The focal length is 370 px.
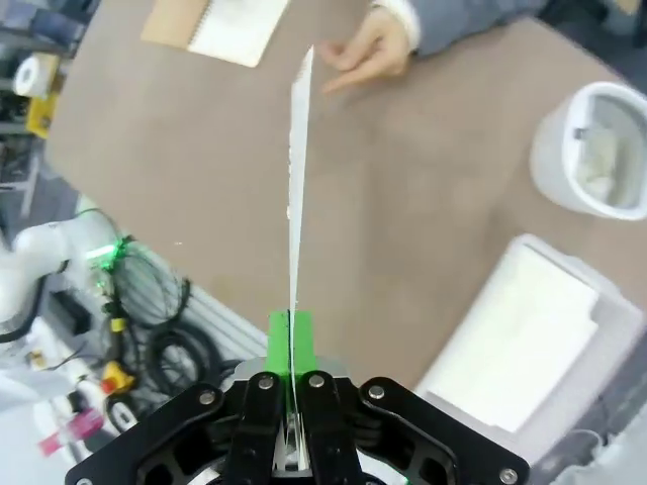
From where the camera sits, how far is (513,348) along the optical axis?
44.8 centimetres

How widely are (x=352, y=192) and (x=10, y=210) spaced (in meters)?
2.93

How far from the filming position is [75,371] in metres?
0.86

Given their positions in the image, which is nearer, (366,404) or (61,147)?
(366,404)

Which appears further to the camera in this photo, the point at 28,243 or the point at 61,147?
the point at 61,147

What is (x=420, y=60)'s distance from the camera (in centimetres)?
42.4

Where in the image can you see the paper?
(295,172)

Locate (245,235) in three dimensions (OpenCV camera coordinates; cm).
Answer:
(-11.7, -2.2, 53.7)

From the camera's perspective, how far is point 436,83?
425 mm

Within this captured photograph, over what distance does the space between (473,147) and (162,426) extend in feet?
1.48

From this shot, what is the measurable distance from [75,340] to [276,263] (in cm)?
75.7

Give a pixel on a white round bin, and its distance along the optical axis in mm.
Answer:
[595,152], 351 mm

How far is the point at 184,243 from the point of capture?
1.874 feet

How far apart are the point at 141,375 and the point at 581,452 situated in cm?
178.8

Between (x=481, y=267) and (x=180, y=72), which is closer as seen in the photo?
(x=481, y=267)

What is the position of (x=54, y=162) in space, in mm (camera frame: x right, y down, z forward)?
(-608, -200, 653)

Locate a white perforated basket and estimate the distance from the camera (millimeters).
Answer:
(607, 345), 374 millimeters

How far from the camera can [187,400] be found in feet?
0.31

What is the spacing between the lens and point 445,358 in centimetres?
47.6

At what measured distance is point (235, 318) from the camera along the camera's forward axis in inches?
28.53
